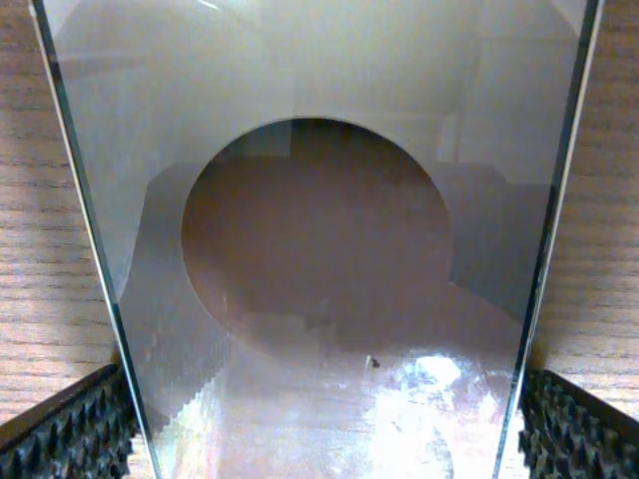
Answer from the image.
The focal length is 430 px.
What's the range from the camera to the spot at (417, 92)? [inches]
about 2.5 inches
Could you estimate how far the spot at (11, 40) is from the camera? [inches]
about 2.8 inches
Need depth of the spot at (368, 51) from the camera. [inches]
about 2.4 inches
What's the camera depth reading for the spot at (25, 240)? [inches]
about 3.3 inches
What's the camera depth reading for the spot at (603, 144)? [inches]
about 2.8 inches
The spot at (27, 262) is it farther from camera than the spot at (76, 87)?
yes
Estimate the distance that separates the spot at (603, 144) and the spot at (368, 51). [inches]
about 1.7 inches
